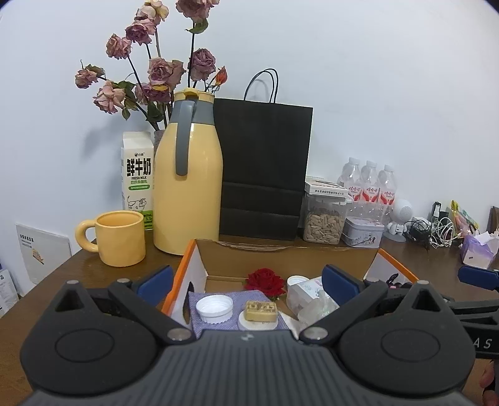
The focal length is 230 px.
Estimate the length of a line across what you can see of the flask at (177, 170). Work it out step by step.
Real size ≈ 13.1 cm
Edges: (154, 169), (222, 174)
Size in the image = √((222 - 154)² + (174 - 169)²) = 68 px
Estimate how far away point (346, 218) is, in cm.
59.6
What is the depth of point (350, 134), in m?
0.615
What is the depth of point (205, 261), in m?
0.358
